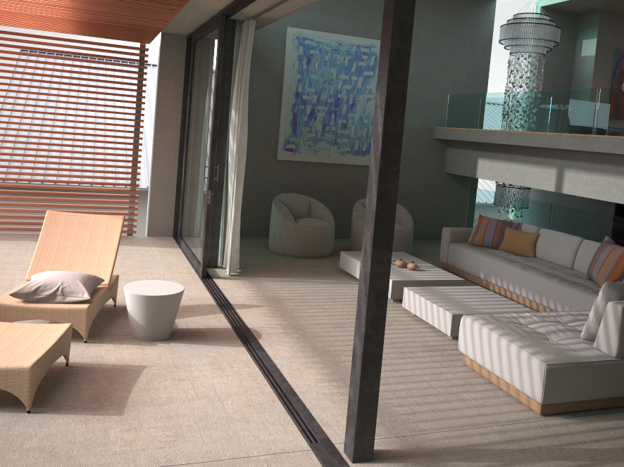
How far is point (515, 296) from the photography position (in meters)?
7.11

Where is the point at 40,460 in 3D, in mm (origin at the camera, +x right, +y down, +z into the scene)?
(-1366, 1135, 3314)

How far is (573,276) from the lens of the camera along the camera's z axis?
6.78 meters

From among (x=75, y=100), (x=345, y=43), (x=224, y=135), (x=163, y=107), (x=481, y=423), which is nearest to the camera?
(x=481, y=423)

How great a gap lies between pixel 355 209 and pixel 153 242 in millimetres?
2907

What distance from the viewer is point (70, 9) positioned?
6.24 metres

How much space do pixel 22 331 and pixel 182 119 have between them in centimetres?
530

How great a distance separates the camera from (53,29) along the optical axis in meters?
8.01

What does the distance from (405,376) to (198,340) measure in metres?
1.69

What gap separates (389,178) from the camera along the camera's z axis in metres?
3.23

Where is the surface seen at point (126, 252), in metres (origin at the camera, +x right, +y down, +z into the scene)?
(-2.38, 0.23, 8.11)

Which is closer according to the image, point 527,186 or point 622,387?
point 622,387

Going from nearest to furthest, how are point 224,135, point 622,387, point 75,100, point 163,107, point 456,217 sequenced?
point 622,387, point 224,135, point 163,107, point 456,217, point 75,100

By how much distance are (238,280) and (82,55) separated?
407cm

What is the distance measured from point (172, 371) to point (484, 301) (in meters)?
3.06

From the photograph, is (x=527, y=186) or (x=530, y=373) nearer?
(x=530, y=373)

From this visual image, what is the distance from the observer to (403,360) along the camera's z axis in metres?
5.03

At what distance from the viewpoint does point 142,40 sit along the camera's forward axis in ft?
27.2

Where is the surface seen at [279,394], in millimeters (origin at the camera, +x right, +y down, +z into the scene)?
(-215, 1059, 4271)

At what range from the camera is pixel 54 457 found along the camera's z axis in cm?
335

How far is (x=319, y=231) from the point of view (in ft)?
27.9

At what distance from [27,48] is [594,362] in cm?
775

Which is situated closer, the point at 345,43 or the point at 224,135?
the point at 224,135
